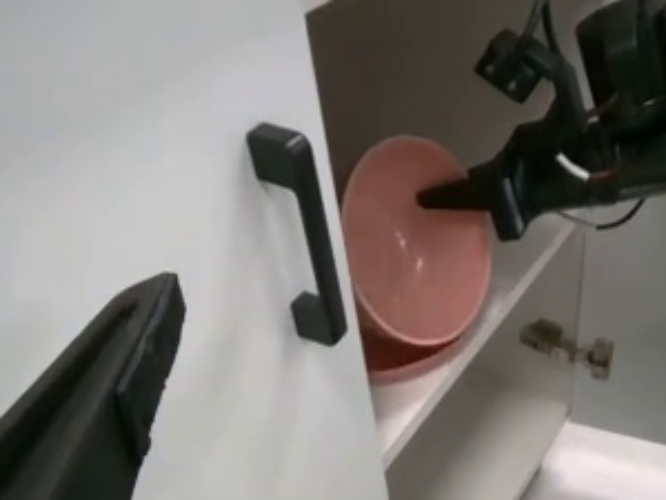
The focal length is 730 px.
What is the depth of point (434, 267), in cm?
55.0
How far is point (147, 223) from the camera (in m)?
0.241
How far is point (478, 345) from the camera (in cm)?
57.2
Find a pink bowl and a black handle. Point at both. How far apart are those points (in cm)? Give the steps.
Pink bowl: pixel (420, 250), depth ≈ 54.9 cm
Black handle: pixel (283, 152), depth ≈ 26.7 cm
Offset in the image plane ≈ 5.3 cm
Depth offset = 54.9 − 26.7 = 28.2 cm
Distance = √(offset in the image plane² + depth offset²) = √(5.3² + 28.2²) = 28.7 cm
